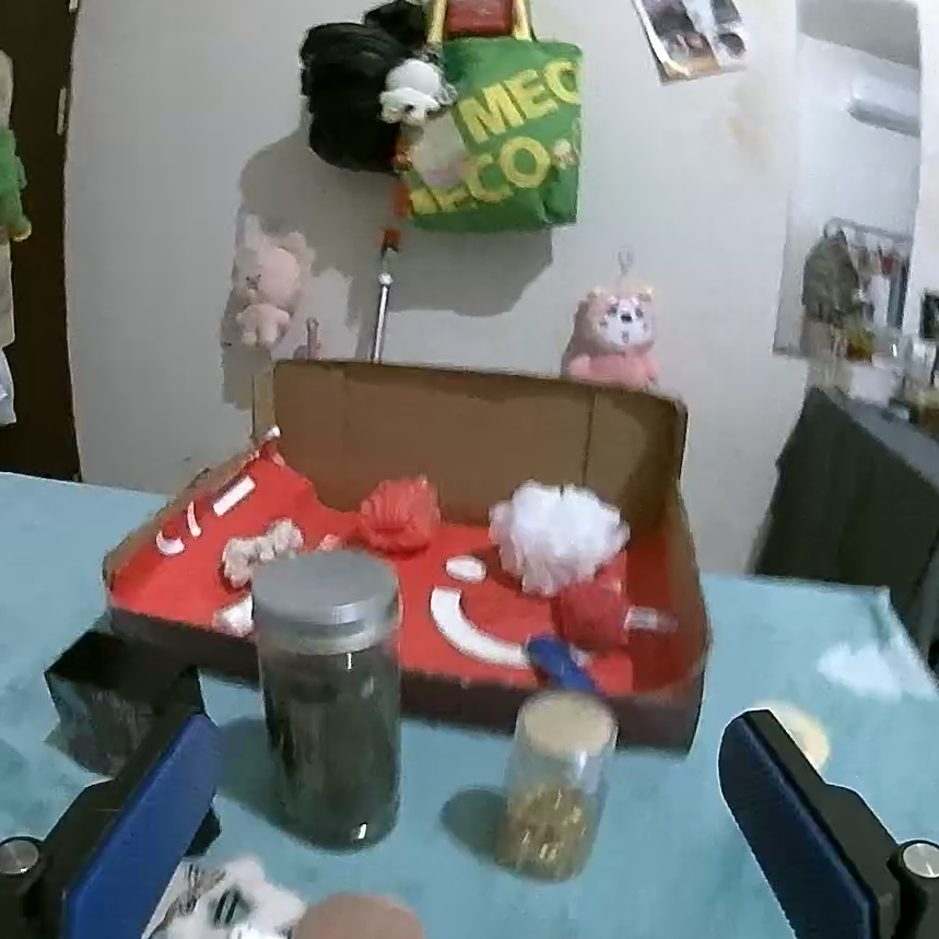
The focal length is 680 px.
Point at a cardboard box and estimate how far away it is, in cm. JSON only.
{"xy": [359, 422], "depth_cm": 57.7}
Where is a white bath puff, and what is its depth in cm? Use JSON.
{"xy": [553, 540], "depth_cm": 47.7}
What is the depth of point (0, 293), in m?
1.239
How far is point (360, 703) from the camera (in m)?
0.245
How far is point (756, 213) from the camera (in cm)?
116.3
